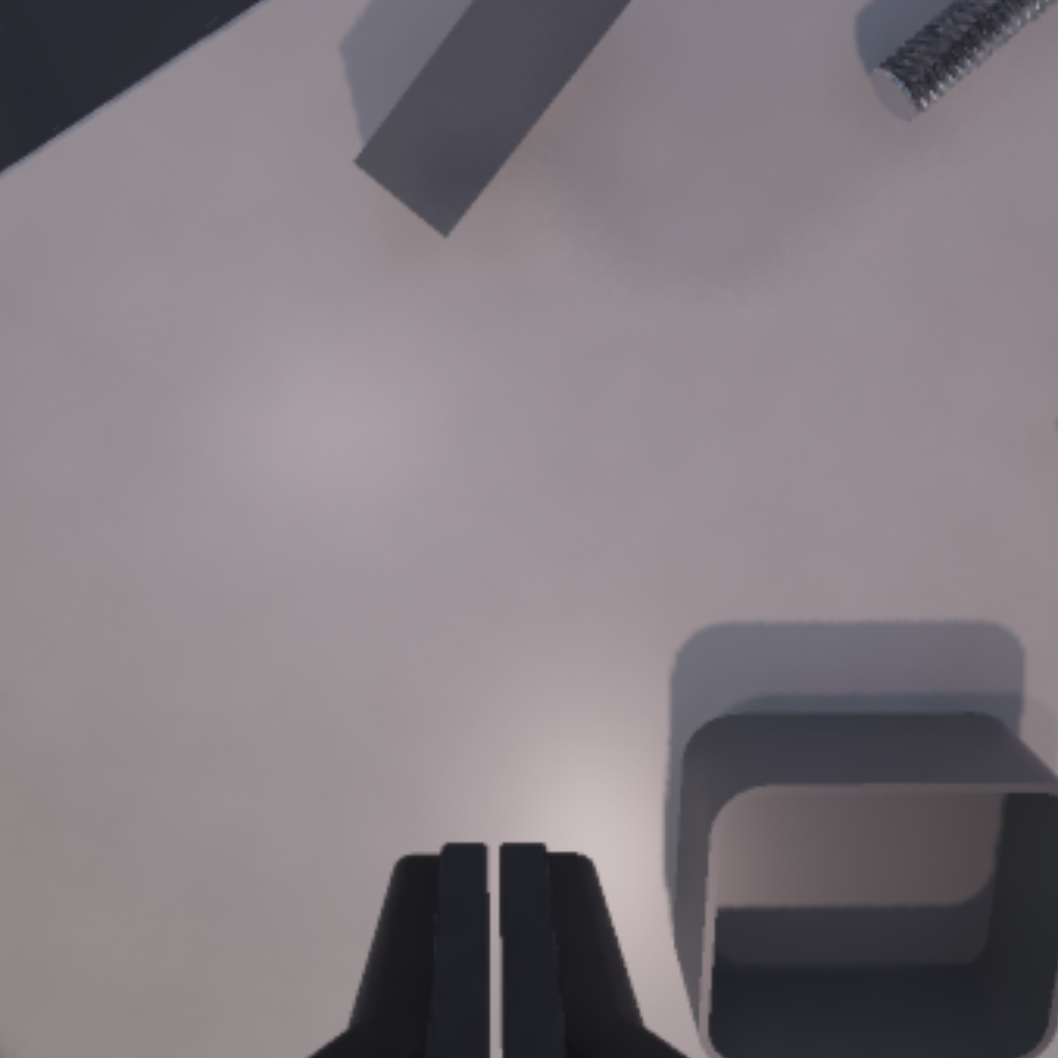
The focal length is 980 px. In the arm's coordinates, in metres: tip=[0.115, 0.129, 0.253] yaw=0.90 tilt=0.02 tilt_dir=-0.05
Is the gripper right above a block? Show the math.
Block: pixel (494, 76)
Spot straight below the gripper: (482, 411)
Error right in the image ≈ 0.004 m
Error up in the image ≈ 0.103 m
Image right, in the arm's axes = (cos(yaw), sin(yaw)) = (cos(0.90), sin(0.90)) = (0.622, 0.783)
Image up, in the arm's axes = (-sin(yaw), cos(yaw)) = (-0.783, 0.622)
Move = error right × image right + error up × image up = 0.004 × (0.622, 0.783) + 0.103 × (-0.783, 0.622) = (-0.078, 0.067) m
Target = tip + move = (0.115, 0.129) + (-0.078, 0.067) = (0.037, 0.196) m
Distance to move = √((-0.078)² + 0.067²) = 0.103 m
Lined up (within 0.02 m)? 0.103 ≥ 0.02, so no
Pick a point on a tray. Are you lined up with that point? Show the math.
Tray: pixel (875, 894)
Spot straight below the gripper: (482, 411)
Error right in the image ≈ 0.151 m
Error up in the image ≈ -0.192 m
Image right, in the arm's axes = (cos(yaw), sin(yaw)) = (cos(0.90), sin(0.90)) = (0.622, 0.783)
Image up, in the arm's axes = (-sin(yaw), cos(yaw)) = (-0.783, 0.622)
Move = error right × image right + error up × image up = 0.151 × (0.622, 0.783) + (-0.192) × (-0.783, 0.622) = (0.244, -0.001) m
Target = tip + move = (0.115, 0.129) + (0.244, -0.001) = (0.359, 0.128) m
Distance to move = √(0.244² + (-0.001)²) = 0.244 m
Lined up (within 0.02 m)? 0.244 ≥ 0.02, so no
